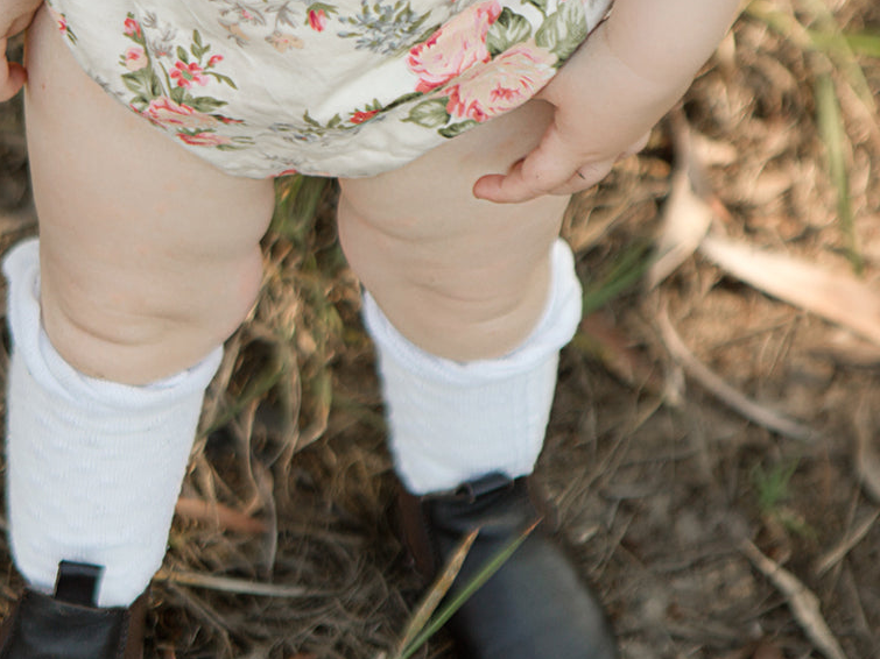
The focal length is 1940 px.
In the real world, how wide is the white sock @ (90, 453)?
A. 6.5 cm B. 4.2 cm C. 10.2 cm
A. 6.5 cm
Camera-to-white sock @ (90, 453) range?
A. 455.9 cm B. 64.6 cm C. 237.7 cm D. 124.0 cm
B. 64.6 cm
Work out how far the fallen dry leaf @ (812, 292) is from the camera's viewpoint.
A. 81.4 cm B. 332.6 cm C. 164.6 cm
A. 81.4 cm
